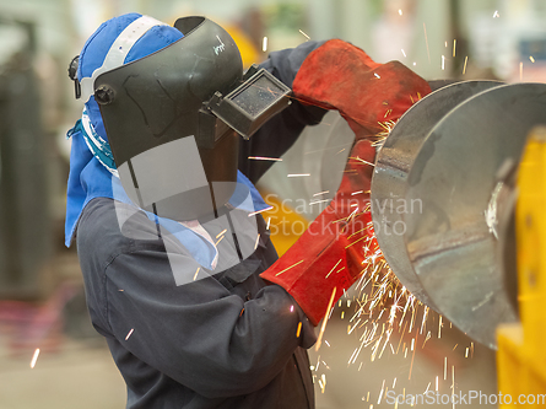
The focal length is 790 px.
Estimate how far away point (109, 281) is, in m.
1.185
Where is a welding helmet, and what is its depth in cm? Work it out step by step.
Pixel: (183, 117)
Endpoints: (153, 210), (210, 21)
Size in the image = sqrt((210 - 153)**2 + (210 - 21)**2) = 197 px
Physical size ~ 31.3 cm
Distance from the camera = focal length * physical size / size in the image = 790 * 31.3 / 197 = 125.5 cm
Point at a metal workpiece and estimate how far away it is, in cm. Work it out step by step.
Pixel: (401, 170)
Endpoints: (389, 265), (436, 91)
Size in the image = sqrt((436 - 389)**2 + (265 - 91)**2) = 180 px
Physical size ~ 26.9 cm
Distance from the camera = focal length * physical size / size in the image = 790 * 26.9 / 180 = 118.1 cm
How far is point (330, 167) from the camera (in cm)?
164.2
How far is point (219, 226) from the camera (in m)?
1.350
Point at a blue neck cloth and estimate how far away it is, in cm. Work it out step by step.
Pixel: (109, 187)
Endpoints: (70, 175), (261, 209)
Size in the image = sqrt((261 - 70)**2 + (209 - 175)**2) = 194 px
Physical size ~ 32.9 cm
Distance from the camera = focal length * physical size / size in the image = 790 * 32.9 / 194 = 134.0 cm
